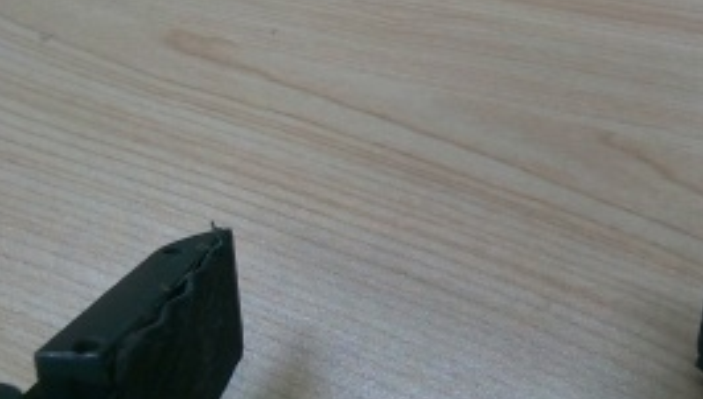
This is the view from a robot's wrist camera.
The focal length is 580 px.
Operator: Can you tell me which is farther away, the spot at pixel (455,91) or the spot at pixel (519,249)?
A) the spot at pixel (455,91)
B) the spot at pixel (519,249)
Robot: A
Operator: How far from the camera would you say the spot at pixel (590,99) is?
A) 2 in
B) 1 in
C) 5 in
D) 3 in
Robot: C
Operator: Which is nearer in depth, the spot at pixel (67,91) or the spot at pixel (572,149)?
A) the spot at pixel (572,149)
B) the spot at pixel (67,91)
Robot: A
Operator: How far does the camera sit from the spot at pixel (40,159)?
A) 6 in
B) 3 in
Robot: A
